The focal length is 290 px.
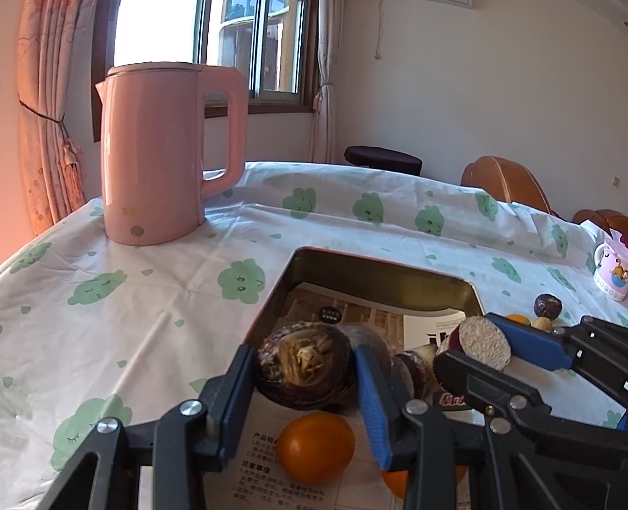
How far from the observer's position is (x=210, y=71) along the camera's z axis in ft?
0.88

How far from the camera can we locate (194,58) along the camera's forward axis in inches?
42.34

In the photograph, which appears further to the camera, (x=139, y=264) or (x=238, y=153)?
(x=238, y=153)

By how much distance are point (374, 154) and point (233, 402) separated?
2167 millimetres

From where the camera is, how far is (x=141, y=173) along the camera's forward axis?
10.68 inches

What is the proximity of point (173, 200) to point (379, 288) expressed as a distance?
24.6 cm

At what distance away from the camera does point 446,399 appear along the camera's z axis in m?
0.16

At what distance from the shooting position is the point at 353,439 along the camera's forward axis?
4.64 inches

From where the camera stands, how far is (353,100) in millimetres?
2272

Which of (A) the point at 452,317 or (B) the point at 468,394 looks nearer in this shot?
(B) the point at 468,394

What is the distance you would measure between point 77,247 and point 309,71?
89.45 inches

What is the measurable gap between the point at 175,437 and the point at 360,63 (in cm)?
271.6

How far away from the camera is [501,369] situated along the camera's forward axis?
10.7 centimetres

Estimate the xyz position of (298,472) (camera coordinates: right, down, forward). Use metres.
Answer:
(-0.006, 0.097, 0.102)

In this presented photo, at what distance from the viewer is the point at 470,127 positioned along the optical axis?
2.00m

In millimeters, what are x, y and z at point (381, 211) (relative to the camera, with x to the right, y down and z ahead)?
(95, -62, 398)

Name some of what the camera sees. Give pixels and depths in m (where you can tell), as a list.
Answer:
- small printed mug [617,271]
- orange [316,448]: 0.106 m
- tin tray [374,278]: 0.232 m
- pink kettle [161,155]: 0.276 m
- desk [76,316]: 0.186 m

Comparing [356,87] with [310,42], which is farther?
[356,87]
